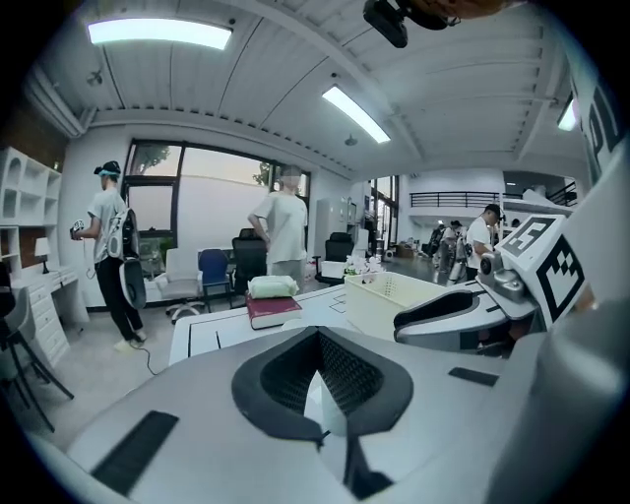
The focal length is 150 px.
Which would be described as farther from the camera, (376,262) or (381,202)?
(381,202)

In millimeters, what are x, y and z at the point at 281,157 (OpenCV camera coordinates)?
(-667, -1936, 2633)

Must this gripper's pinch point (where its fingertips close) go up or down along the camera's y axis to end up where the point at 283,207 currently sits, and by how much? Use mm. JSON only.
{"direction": "up", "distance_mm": 472}

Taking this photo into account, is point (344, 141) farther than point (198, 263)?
Yes

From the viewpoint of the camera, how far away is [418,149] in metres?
2.062

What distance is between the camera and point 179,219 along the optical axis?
1843 millimetres

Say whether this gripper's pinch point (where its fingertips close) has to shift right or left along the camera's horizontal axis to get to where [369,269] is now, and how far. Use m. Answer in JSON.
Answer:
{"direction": "right", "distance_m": 0.219}

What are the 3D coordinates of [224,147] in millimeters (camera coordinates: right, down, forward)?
(-1571, -1896, 2051)

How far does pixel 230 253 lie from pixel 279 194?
65.75 inches

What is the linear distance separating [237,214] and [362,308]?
270.6cm

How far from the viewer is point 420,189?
159.09 inches

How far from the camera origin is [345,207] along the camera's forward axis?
3.165 m

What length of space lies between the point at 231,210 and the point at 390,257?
16.172 feet

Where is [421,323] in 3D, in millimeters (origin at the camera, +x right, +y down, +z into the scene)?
(104, 66, 119)

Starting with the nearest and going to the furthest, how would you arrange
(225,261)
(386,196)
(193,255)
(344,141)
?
1. (193,255)
2. (225,261)
3. (344,141)
4. (386,196)

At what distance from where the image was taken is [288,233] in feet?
4.319

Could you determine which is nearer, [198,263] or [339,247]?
[198,263]

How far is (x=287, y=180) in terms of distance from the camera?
126.1 cm

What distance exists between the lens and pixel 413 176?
4108mm

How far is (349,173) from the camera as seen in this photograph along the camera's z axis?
3.614 m

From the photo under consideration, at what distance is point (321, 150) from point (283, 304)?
3.286 metres

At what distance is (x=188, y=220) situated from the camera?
1.940m

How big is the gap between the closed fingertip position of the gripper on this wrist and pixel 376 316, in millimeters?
305

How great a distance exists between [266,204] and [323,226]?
190.5 cm

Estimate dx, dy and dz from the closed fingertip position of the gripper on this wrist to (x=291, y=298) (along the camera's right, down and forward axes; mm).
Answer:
(-90, 104, 412)

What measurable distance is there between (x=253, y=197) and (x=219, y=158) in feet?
3.081

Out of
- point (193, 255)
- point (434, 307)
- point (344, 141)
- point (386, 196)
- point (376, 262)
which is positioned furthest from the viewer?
point (386, 196)
